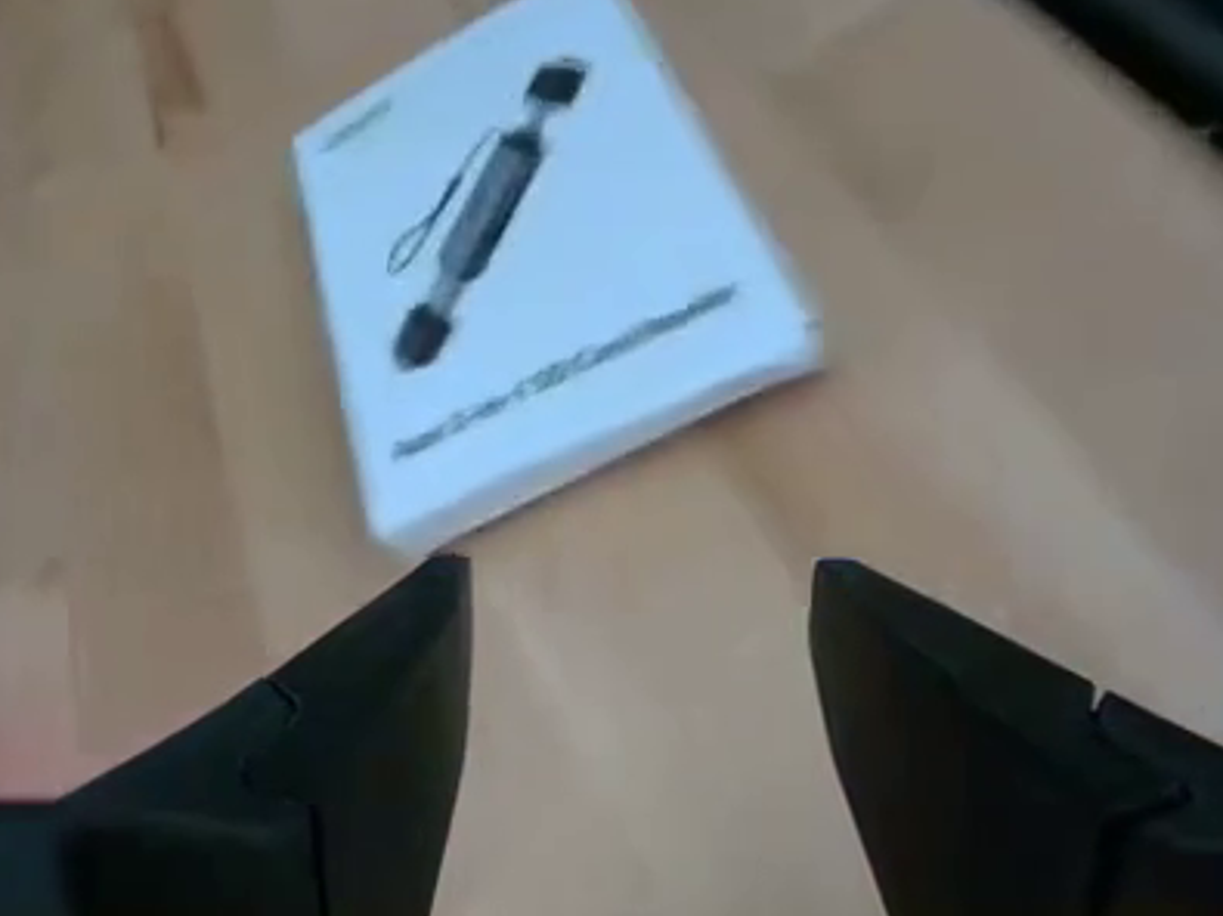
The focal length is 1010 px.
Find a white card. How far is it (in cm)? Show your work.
Position in the image: (546, 233)
Endpoints: (329, 339), (717, 155)
Span in the image = sqrt((717 - 329)^2 + (339 - 155)^2) = 429 px
Actual span ≈ 8.5 cm
Depth = focal length * actual span / span in the image = 1010 * 8.5 / 429 = 20.0 cm
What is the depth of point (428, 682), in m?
0.08
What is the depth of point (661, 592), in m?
0.17
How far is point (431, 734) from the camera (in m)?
0.08
